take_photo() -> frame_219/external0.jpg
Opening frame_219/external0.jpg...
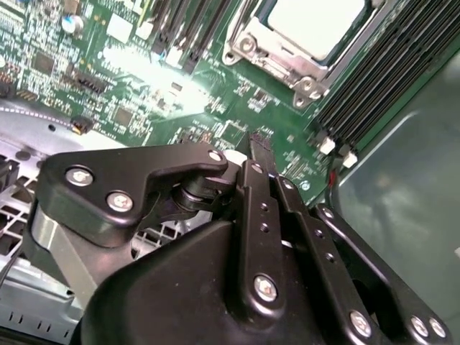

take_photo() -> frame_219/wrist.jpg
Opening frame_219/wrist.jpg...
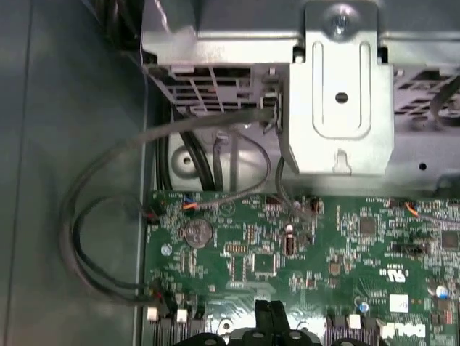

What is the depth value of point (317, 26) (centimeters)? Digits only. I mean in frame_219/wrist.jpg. 12.8
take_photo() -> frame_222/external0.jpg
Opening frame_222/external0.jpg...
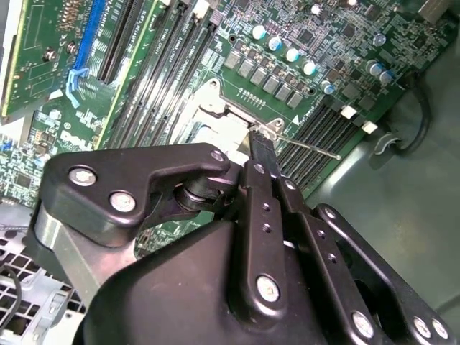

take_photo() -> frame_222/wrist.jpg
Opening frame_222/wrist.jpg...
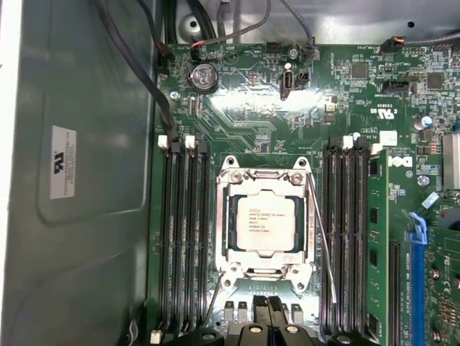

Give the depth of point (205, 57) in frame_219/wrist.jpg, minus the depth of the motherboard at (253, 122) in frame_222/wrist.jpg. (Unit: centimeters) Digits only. -9.1
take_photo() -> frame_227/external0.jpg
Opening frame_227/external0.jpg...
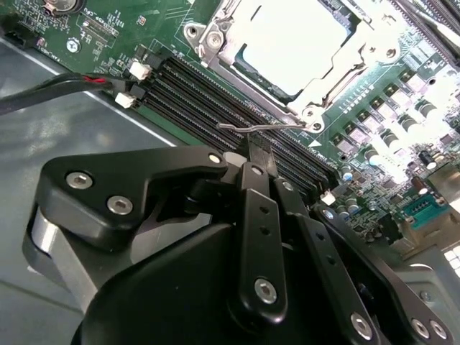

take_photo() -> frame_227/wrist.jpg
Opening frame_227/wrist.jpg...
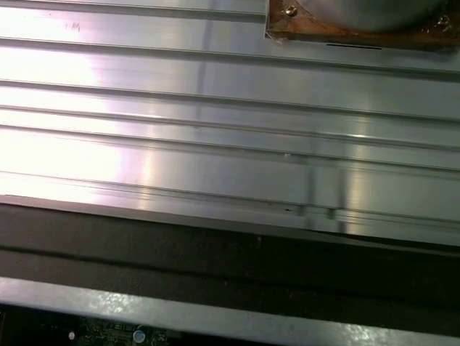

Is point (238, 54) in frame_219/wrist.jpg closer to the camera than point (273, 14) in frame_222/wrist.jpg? Yes.
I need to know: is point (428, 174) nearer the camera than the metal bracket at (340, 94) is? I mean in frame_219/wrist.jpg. No.
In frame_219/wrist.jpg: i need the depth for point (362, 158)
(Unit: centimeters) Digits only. 13.1
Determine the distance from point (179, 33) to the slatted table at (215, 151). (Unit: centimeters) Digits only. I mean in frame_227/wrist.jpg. 10.0
